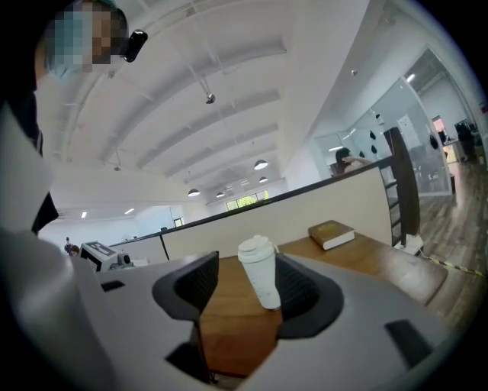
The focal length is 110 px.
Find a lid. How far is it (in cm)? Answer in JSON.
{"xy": [258, 247], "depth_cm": 23.7}
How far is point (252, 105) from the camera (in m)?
2.755
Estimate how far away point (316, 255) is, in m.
0.409
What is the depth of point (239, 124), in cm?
347.7
